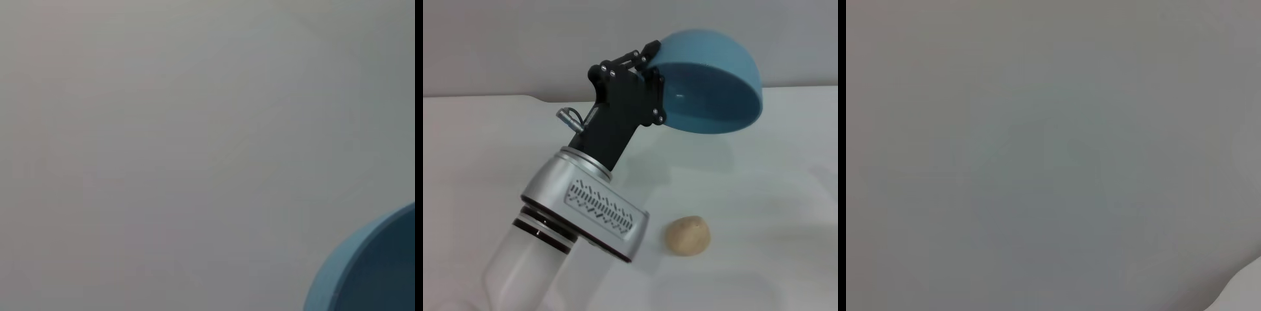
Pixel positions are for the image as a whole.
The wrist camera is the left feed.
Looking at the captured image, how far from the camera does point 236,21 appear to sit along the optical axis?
599 millimetres

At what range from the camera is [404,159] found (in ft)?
1.780

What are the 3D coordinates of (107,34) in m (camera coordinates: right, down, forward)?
(-0.134, -0.171, 0.555)

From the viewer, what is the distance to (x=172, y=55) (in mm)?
556

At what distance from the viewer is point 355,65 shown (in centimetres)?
60.1

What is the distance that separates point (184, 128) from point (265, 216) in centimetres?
15.1

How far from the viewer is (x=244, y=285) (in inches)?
17.24

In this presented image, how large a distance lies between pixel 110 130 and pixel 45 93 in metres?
0.096

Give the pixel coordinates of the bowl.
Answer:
(363,272)

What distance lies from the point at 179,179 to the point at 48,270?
17.4cm

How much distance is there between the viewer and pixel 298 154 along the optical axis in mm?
519

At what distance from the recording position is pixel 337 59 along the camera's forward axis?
60.0cm

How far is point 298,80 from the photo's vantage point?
1.877 feet

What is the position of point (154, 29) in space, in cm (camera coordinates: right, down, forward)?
(-7.0, -18.4, 57.0)

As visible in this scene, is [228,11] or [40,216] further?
[228,11]

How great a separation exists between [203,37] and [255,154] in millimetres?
196
